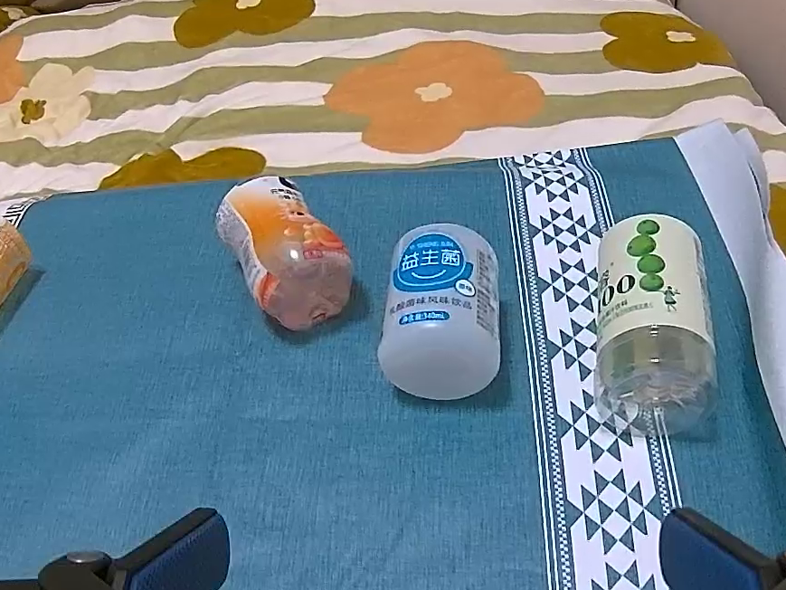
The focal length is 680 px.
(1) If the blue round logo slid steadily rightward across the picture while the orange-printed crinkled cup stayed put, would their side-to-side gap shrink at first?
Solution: no
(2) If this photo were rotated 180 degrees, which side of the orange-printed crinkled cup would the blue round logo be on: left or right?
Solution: left
